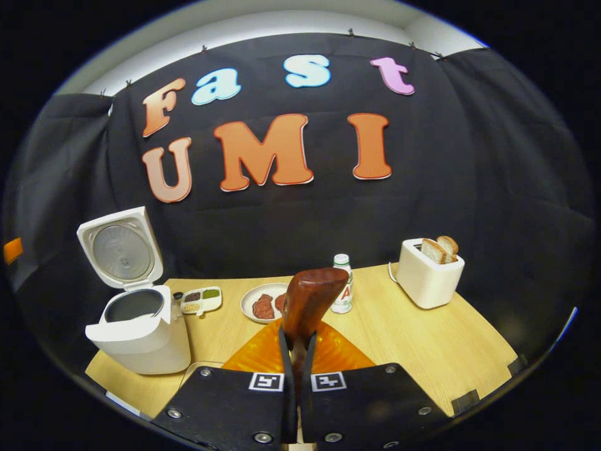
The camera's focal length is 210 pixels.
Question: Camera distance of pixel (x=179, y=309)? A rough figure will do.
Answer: 47 cm

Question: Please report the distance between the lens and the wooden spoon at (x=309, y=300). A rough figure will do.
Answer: 9 cm

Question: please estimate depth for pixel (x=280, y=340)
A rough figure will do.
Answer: 10 cm

